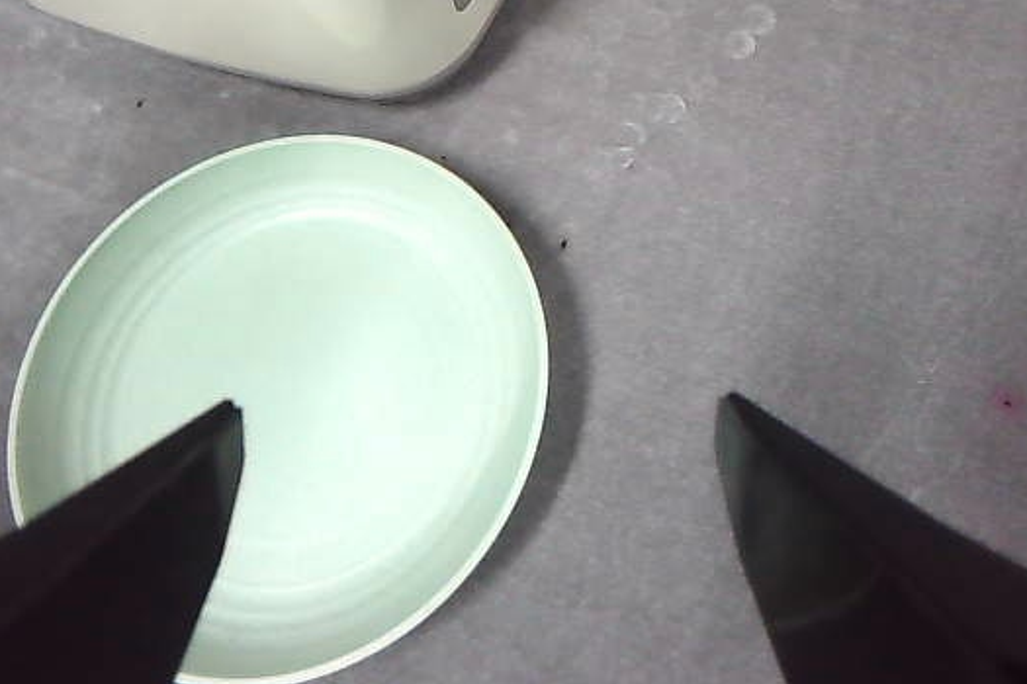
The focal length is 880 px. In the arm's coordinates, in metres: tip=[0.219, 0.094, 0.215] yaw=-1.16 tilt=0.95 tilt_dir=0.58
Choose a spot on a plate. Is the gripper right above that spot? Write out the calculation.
Plate: pixel (327, 284)
Spot straight below the gripper: (612, 620)
Error right in the image ≈ -0.105 m
Error up in the image ≈ 0.123 m
Image right, in the arm's axes = (cos(yaw), sin(yaw)) = (cos(-1.16), sin(-1.16)) = (0.399, -0.917)
Image up, in the arm's axes = (-sin(yaw), cos(yaw)) = (0.917, 0.399)
Move = error right × image right + error up × image up = -0.105 × (0.399, -0.917) + 0.123 × (0.917, 0.399) = (0.071, 0.145) m
New position = tip + move = (0.219, 0.094) + (0.071, 0.145) = (0.290, 0.239) m
Length of the move = √(0.071² + 0.145²) = 0.161 m
Lined up (within 0.02 m)? 0.161 ≥ 0.02, so no
